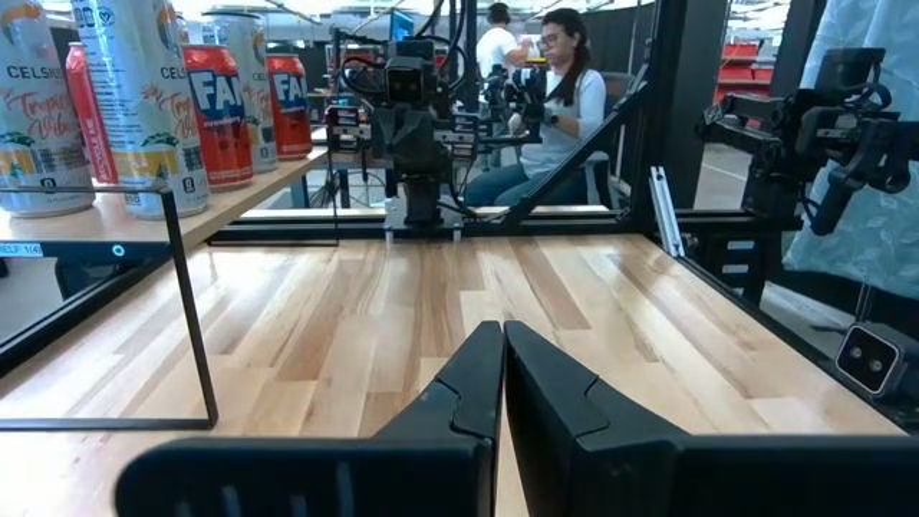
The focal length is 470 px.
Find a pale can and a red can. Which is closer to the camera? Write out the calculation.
Pale can: at (129, 29), depth ≈ 29.2 cm
Red can: at (208, 62), depth ≈ 38.6 cm
Depths: 29.2 < 38.6
Answer: pale can
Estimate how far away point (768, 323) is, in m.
0.49
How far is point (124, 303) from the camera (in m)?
0.54
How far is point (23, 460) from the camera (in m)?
0.32
